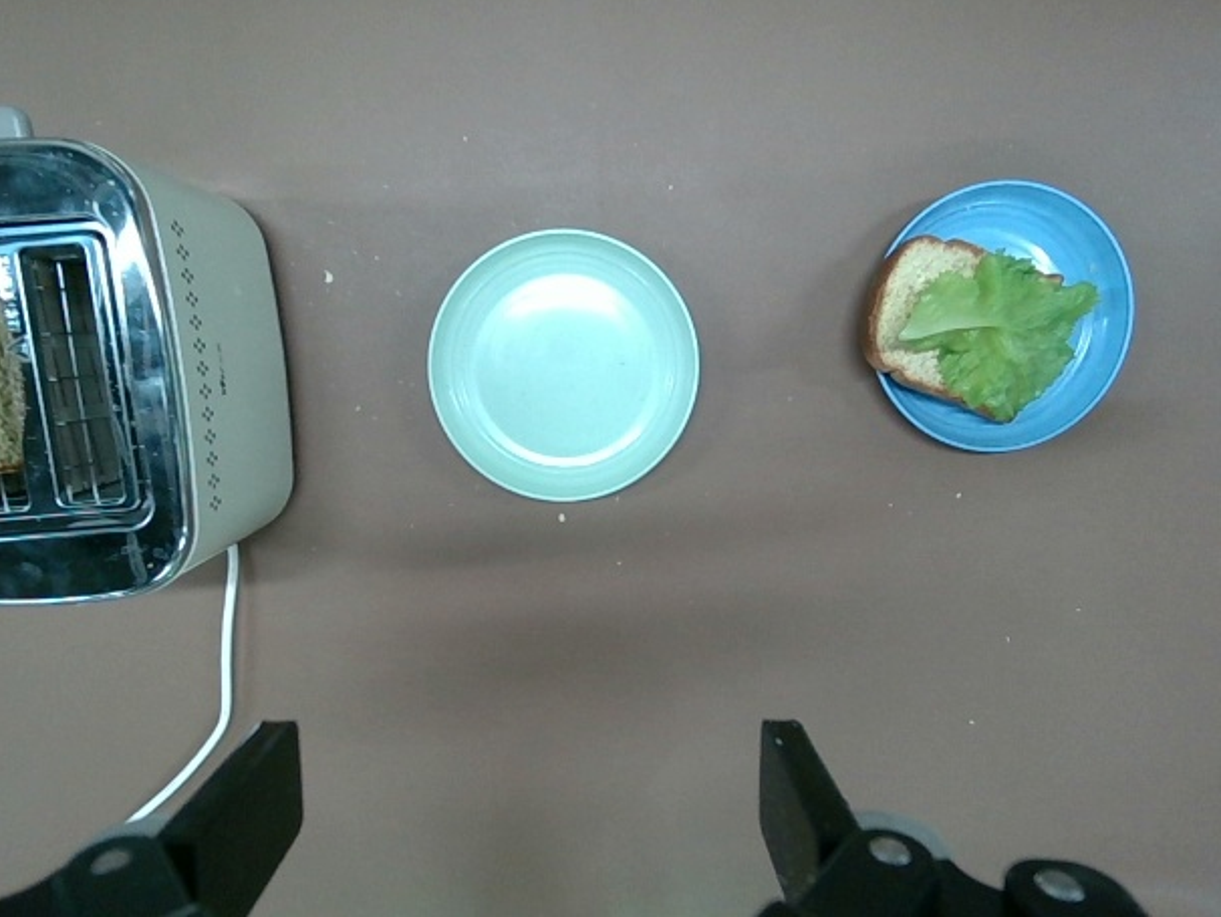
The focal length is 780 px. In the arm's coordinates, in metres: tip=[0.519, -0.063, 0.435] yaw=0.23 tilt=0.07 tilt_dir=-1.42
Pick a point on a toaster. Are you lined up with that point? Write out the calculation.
Toaster: at (129, 277)
Going straight down, the gripper lands at: (572, 434)
Error right in the picture ≈ -0.226 m
Error up in the picture ≈ 0.113 m
Picture right, in the arm's axes = (cos(yaw), sin(yaw)) = (cos(0.23), sin(0.23)) = (0.974, 0.228)
Picture up, in the arm's axes = (-sin(yaw), cos(yaw)) = (-0.228, 0.974)
Move = error right × picture right + error up × picture up = -0.226 × (0.974, 0.228) + 0.113 × (-0.228, 0.974) = (-0.246, 0.059) m
Target = tip + move = (0.519, -0.063) + (-0.246, 0.059) = (0.273, -0.004) m
Length of the move = √((-0.246)² + 0.059²) = 0.253 m
Lined up (within 0.02 m)? 0.253 ≥ 0.02, so no
